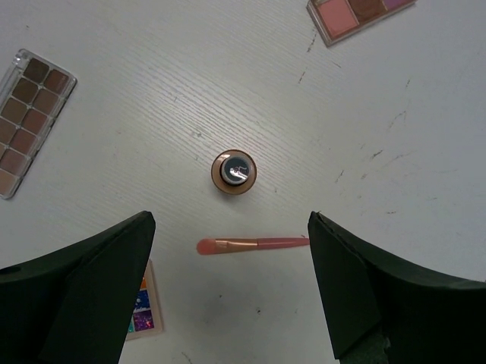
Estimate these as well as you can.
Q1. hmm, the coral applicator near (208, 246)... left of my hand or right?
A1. left

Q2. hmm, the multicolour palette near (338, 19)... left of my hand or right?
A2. right

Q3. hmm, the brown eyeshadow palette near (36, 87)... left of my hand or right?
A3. left

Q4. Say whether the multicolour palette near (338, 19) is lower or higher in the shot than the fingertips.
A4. higher

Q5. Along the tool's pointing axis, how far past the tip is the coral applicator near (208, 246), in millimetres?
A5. 53mm

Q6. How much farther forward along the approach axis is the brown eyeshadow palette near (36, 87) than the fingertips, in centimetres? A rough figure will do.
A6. 16cm

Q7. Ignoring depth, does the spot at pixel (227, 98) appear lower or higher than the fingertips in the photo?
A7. higher

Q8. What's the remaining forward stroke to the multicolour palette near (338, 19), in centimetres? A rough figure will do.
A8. 23cm

